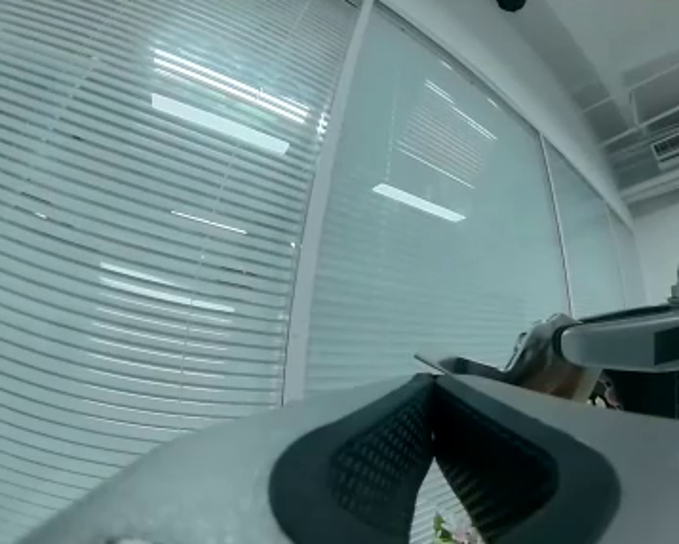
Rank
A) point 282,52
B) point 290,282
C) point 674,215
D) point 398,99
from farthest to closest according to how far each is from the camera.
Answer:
point 674,215, point 398,99, point 282,52, point 290,282

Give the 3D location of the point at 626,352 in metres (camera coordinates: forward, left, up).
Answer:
(0.104, -0.151, -0.051)

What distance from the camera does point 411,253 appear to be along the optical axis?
63.5cm

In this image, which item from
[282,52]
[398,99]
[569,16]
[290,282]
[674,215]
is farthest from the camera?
[674,215]

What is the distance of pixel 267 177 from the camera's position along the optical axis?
0.53 metres

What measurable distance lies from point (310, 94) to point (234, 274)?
1.428 feet

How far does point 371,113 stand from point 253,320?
1.816 feet

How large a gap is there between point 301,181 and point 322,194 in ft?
0.16

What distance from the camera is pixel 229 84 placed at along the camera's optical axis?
1.720 feet

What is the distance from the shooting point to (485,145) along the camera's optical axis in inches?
34.23

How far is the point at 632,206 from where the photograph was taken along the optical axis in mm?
2041

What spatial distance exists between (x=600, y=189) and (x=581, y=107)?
971 millimetres

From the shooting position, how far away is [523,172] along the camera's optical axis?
3.162 feet

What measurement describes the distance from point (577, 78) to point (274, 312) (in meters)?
2.83

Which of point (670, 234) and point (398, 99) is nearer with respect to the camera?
point (398, 99)

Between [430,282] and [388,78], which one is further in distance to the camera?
[388,78]

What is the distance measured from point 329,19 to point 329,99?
0.33 meters

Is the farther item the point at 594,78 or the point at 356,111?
the point at 594,78

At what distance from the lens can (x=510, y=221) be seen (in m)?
0.84

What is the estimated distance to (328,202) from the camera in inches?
22.47

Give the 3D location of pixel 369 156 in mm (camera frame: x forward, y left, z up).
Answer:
(636, -62, 268)

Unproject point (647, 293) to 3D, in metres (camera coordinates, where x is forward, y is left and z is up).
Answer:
(1.769, -2.923, -0.313)

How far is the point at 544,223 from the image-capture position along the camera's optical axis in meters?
0.96
